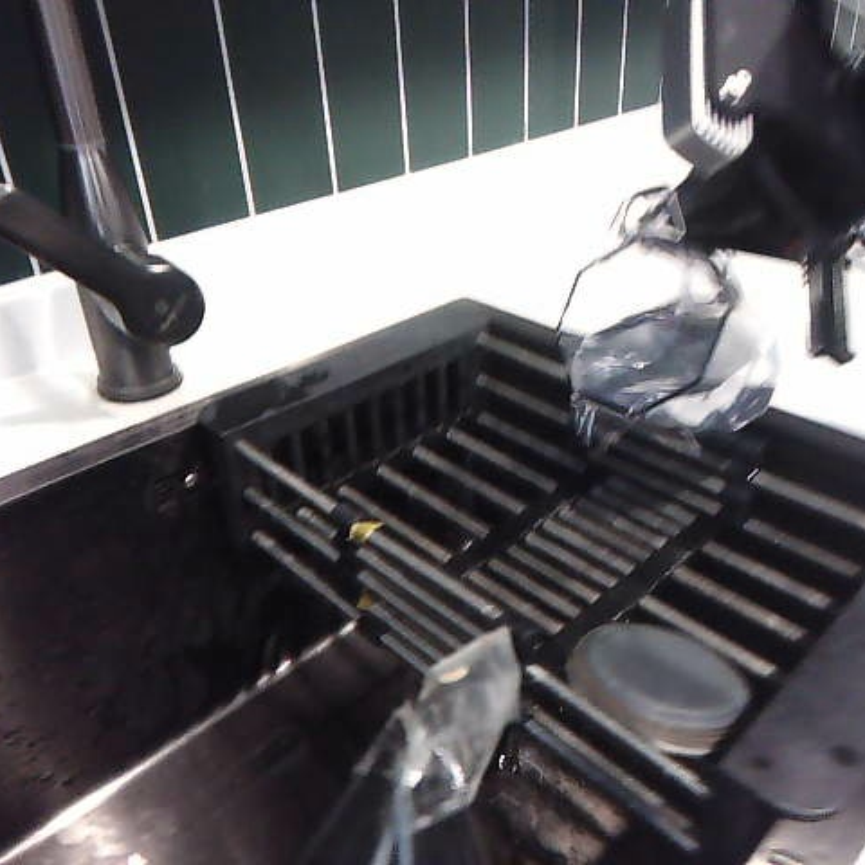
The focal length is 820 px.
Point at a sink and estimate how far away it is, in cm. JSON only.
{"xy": [509, 525], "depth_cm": 48.8}
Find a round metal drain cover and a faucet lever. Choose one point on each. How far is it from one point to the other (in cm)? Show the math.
Round metal drain cover: pixel (656, 682), depth ≈ 36.2 cm
Faucet lever: pixel (85, 262), depth ≈ 38.2 cm
Gap in the image plane ≈ 32.3 cm
Depth gap = 38.2 − 36.2 = 2.0 cm
Straight-line distance = √(gap in the image plane² + depth gap²) = √(32.3² + 2.0²) = 32.4 cm
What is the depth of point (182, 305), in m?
0.421
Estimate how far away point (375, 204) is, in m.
0.668
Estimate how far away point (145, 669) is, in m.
0.485
